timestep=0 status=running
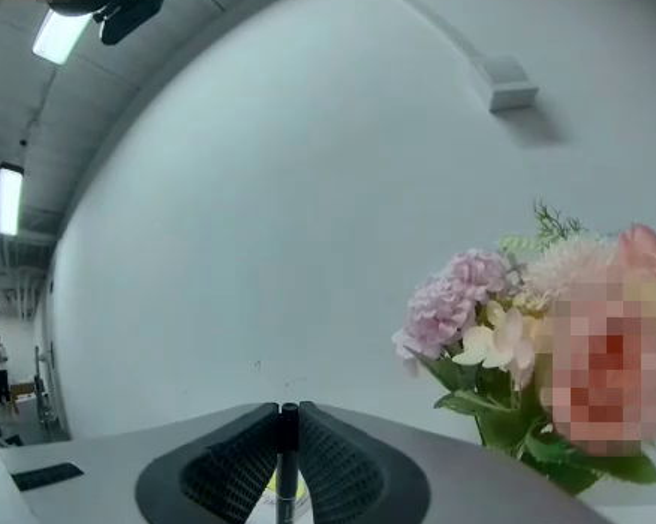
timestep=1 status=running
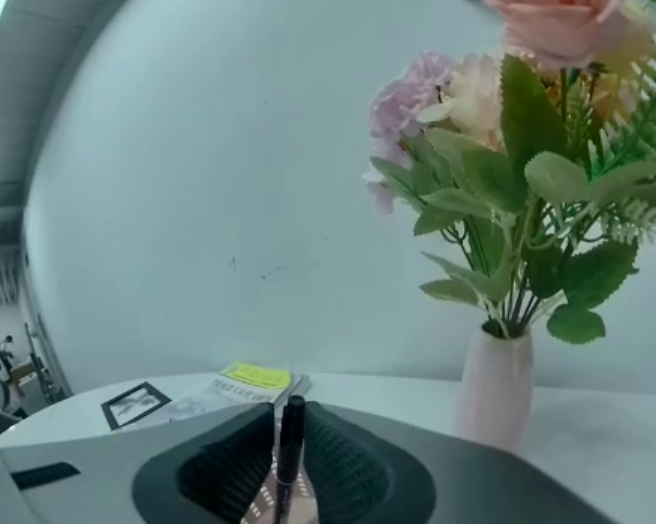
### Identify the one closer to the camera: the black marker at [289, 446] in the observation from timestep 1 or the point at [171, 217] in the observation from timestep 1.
the black marker at [289, 446] in the observation from timestep 1

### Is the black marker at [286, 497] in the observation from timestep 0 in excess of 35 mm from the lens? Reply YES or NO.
YES

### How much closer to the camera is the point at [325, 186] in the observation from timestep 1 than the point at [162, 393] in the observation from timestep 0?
136 mm

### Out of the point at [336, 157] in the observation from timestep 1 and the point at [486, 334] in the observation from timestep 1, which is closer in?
the point at [486, 334] in the observation from timestep 1

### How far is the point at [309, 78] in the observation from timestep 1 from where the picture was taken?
about 313 mm

